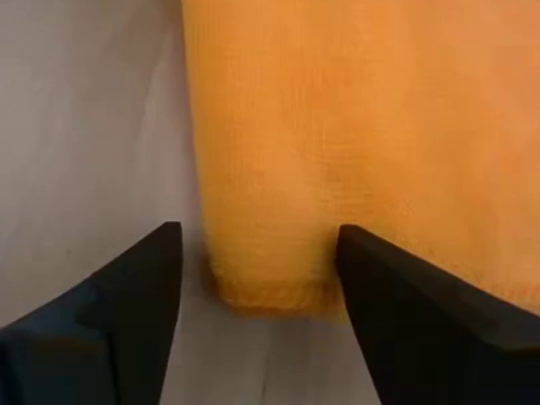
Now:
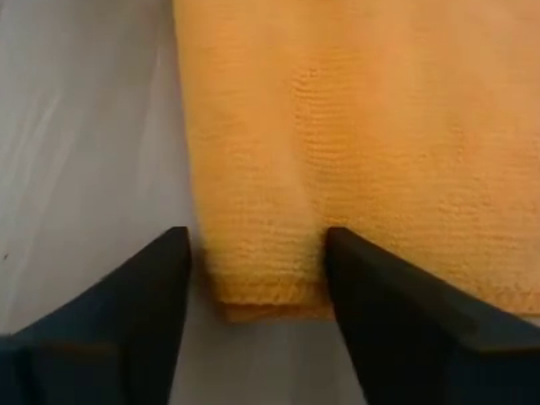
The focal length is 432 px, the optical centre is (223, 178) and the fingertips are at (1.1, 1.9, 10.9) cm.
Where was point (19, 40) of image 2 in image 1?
[21, 3]
